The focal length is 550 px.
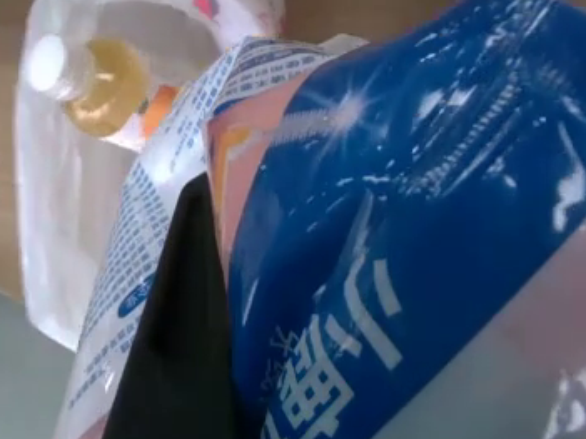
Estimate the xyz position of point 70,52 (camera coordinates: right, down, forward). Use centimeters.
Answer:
(-13.4, -10.2, 31.5)

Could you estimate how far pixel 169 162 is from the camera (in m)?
0.127

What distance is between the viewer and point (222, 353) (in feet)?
0.247

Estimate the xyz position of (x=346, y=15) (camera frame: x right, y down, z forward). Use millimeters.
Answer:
(41, -163, 451)

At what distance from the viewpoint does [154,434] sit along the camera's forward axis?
0.213 feet

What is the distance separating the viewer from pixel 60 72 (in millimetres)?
315

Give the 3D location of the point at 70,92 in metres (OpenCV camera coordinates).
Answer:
(-0.138, -0.080, 0.325)

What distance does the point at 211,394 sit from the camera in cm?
7.0

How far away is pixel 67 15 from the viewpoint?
17.48 inches

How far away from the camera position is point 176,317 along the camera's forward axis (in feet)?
0.262

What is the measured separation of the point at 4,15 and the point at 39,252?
443 mm

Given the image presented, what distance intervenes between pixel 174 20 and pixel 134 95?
18.4 cm

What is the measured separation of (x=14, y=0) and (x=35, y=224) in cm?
42.4

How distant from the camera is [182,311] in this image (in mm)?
81

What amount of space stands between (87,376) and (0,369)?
1808 mm

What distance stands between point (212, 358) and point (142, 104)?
30.5 cm

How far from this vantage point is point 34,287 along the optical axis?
0.400 m
